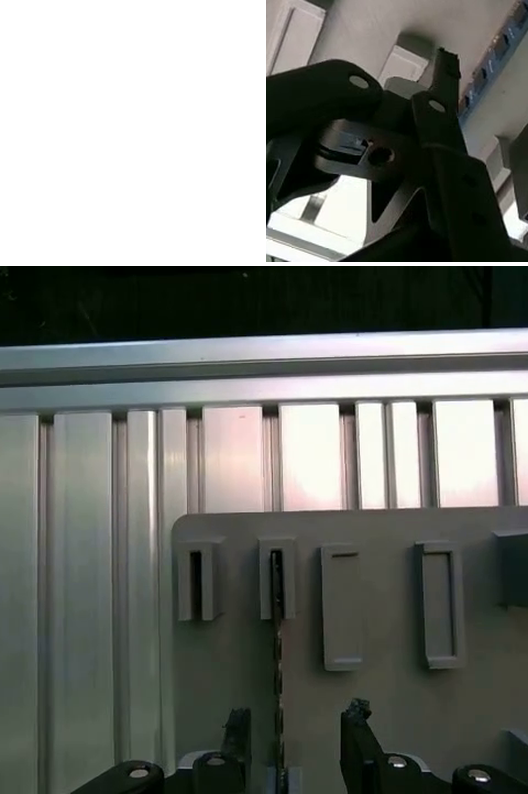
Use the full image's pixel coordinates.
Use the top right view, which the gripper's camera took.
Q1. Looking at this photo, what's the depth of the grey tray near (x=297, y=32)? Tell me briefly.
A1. The depth is 0.198 m.

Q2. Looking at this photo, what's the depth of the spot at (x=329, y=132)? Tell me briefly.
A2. The depth is 0.106 m.

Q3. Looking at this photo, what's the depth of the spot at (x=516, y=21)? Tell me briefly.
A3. The depth is 0.180 m.

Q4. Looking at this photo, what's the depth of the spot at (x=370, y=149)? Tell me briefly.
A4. The depth is 0.110 m.

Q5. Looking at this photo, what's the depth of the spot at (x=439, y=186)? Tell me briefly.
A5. The depth is 0.087 m.

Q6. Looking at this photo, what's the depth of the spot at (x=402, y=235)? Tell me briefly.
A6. The depth is 0.082 m.

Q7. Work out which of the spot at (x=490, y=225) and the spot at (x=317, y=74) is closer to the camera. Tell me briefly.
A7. That would be the spot at (x=490, y=225).

